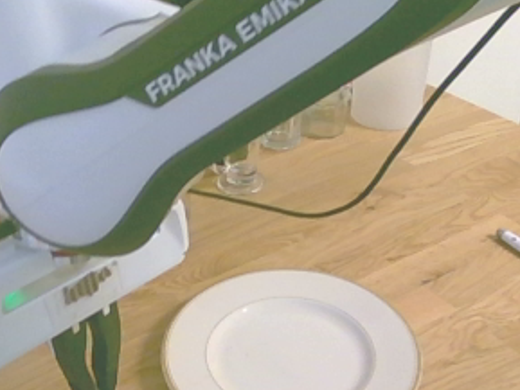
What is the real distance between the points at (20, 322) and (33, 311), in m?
0.011
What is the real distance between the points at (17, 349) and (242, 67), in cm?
29.5
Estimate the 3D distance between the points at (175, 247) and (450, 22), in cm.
33.4
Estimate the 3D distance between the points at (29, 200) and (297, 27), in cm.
14.7
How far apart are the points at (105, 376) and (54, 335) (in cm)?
7.2
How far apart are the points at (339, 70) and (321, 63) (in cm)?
0.8
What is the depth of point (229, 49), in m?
0.282
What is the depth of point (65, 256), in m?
0.487
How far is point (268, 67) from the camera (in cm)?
28.4
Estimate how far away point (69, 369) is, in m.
0.565
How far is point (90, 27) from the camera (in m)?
0.401
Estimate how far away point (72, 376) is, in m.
0.569
